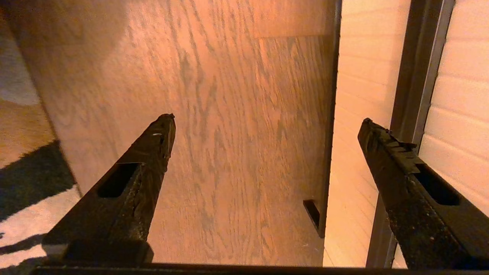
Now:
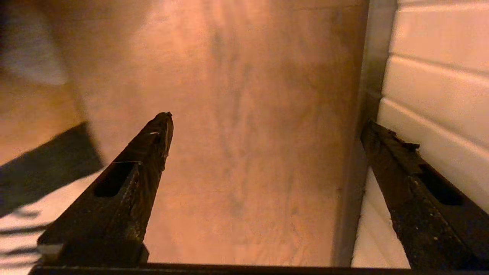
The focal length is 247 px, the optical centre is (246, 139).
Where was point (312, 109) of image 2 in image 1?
[275, 126]
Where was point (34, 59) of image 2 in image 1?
[7, 80]
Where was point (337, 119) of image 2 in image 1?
[298, 135]
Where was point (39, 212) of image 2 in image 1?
[5, 232]
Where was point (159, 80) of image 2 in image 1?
[130, 101]
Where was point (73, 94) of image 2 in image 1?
[45, 113]
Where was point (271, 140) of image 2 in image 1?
[238, 155]
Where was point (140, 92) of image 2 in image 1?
[112, 112]
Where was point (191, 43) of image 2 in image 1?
[160, 67]
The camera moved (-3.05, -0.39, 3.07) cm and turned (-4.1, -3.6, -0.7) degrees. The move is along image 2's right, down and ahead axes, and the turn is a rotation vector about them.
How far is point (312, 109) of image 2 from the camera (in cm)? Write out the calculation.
In image 1: (275, 126)
Lens distortion: small
With the camera's turn undone = (275, 126) rotated by (4.1, 3.6, 0.7) degrees = (291, 108)
Shift in x = 291 − 312 = -21 px
Pixels from centre = 291 − 246 = 45 px
Depth = (focal length × move right − pixels from centre × move ahead) ÷ shift = (247 × (-3.05) − 45 × 3.07) ÷ (-21) = (-753.35 − 138.15) ÷ (-21) = -891.5 ÷ (-21) = 42.5 cm
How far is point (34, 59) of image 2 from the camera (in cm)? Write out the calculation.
In image 1: (7, 80)
Lens distortion: small
With the camera's turn undone = (7, 80) rotated by (4.1, 3.6, 0.7) degrees = (32, 62)
Shift in y = 62 − 59 = 3 px, too small to triangulate
Depth by eye ≈ 35.9 cm
